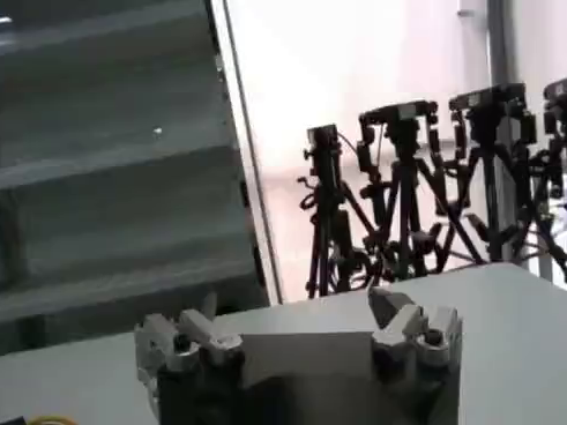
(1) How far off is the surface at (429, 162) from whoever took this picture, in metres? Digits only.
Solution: 1.336
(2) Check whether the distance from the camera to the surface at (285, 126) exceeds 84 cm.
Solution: yes
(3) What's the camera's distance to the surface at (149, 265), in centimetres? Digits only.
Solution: 118.7
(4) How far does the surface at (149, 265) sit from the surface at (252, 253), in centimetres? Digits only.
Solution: 34.2
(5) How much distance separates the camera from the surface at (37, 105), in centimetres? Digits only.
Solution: 132.4
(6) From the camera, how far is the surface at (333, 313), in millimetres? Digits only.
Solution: 535
